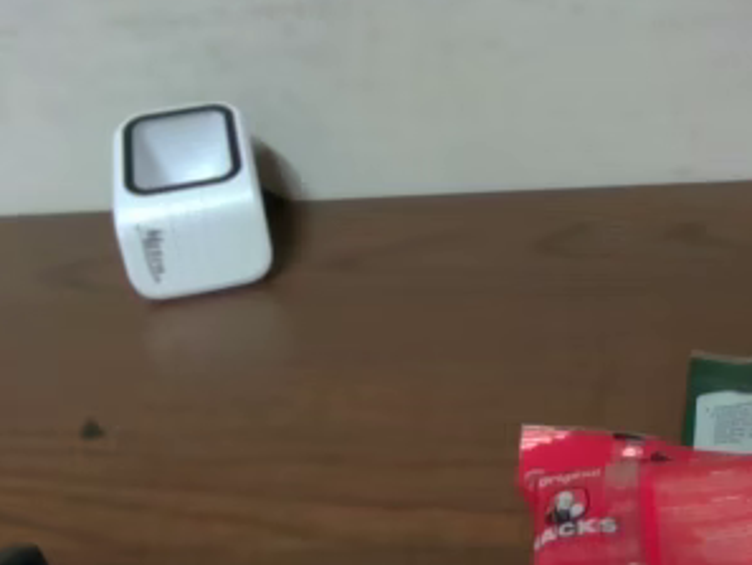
Measured horizontally, which side edge of the photo is a longer distance from the white barcode scanner: left or right?
right
If the white barcode scanner must end up exactly halfway across the photo, which way does it travel, left or right?
right
